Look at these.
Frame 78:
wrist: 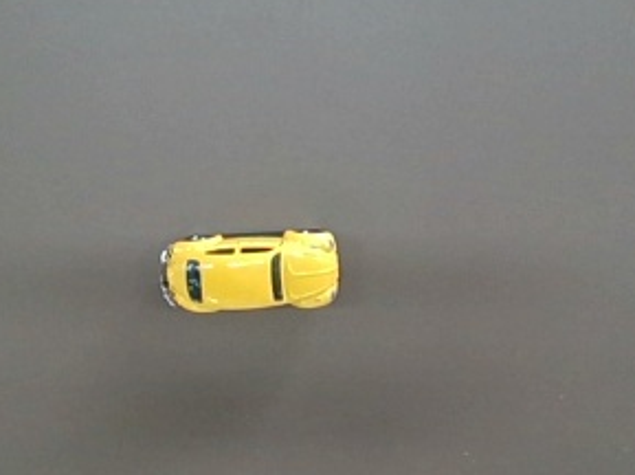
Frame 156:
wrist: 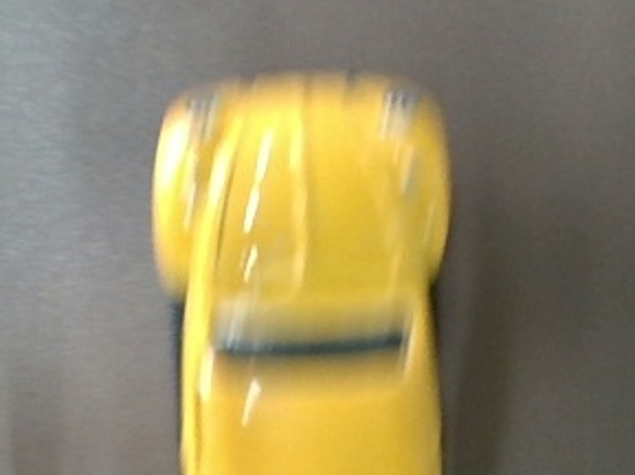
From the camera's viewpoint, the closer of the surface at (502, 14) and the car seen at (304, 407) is the car seen at (304, 407).
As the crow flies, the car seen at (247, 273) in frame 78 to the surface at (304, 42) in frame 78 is 14.2 cm.
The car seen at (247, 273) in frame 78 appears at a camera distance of 50.5 cm.
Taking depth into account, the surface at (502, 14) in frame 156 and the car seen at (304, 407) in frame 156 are 7.6 cm apart.
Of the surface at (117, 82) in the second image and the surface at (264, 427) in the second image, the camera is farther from the surface at (117, 82) in the second image.
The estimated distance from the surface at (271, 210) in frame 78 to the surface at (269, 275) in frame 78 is 4.7 cm.
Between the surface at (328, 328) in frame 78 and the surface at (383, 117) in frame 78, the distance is 13.8 cm.
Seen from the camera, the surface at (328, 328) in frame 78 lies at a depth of 54.7 cm.
